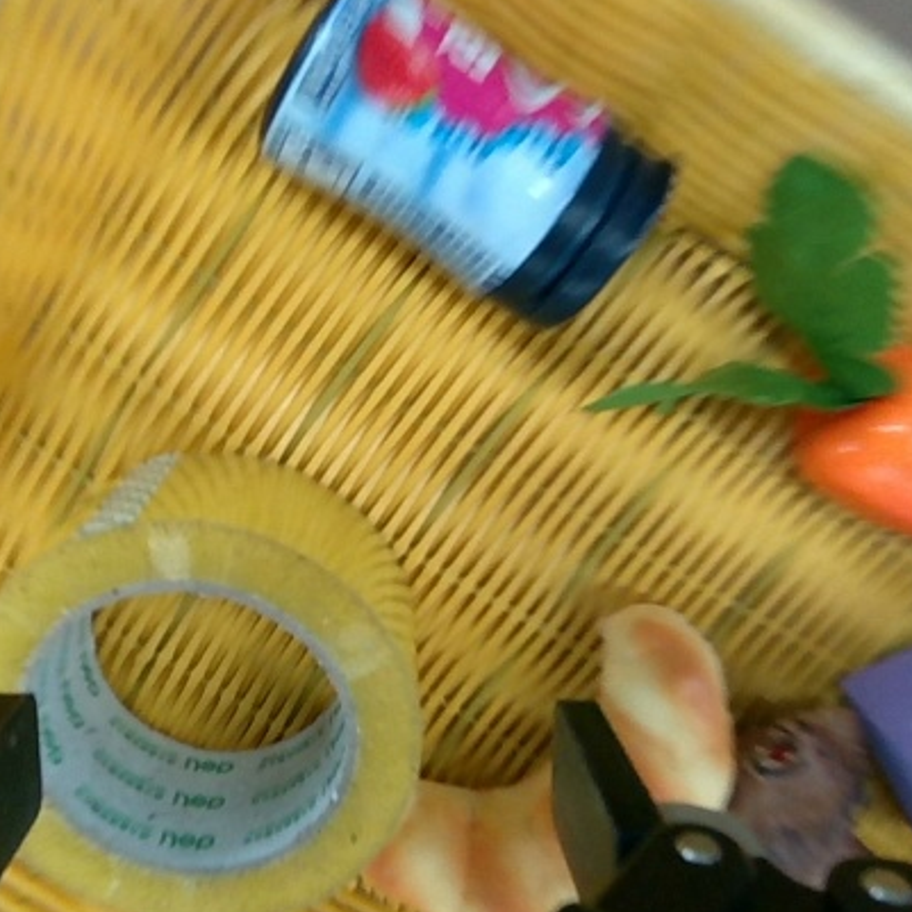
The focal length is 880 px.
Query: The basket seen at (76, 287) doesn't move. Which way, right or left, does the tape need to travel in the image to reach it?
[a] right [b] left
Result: [b] left
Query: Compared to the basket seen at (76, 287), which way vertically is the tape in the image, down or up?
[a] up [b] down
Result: [b] down
